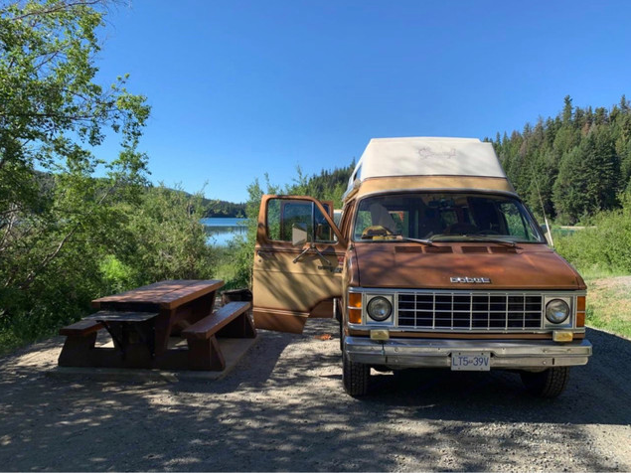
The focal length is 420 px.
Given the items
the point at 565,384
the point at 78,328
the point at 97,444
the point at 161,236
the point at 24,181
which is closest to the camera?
the point at 97,444

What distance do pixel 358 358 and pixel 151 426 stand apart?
6.37 ft

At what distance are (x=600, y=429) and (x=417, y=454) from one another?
1.82m

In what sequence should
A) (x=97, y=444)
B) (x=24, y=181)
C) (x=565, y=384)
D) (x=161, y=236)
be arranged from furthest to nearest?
(x=161, y=236) > (x=24, y=181) > (x=565, y=384) > (x=97, y=444)

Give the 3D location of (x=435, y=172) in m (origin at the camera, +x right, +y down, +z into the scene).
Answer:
(1.54, -0.82, 5.36)

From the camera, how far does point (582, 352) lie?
371 cm

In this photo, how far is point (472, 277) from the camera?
381 centimetres

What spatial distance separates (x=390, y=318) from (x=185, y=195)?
11.8 metres

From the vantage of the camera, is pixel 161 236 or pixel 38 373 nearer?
pixel 38 373

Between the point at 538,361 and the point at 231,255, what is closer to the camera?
the point at 538,361

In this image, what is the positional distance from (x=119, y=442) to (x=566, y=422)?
3.98 m

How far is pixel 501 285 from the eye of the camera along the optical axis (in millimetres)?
3758

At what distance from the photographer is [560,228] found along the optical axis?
2557cm

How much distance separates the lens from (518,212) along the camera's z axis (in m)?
5.00

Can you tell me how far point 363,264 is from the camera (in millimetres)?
4063

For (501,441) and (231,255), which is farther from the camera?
(231,255)

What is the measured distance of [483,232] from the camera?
4795 mm

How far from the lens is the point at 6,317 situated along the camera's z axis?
8.38 meters

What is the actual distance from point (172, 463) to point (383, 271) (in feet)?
7.63

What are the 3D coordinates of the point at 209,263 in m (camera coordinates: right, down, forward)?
(-3.60, 0.93, 14.20)

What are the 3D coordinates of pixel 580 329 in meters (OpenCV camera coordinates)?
(2.39, 0.84, 3.78)

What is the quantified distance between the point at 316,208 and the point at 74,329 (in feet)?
11.0

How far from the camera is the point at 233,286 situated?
13536mm
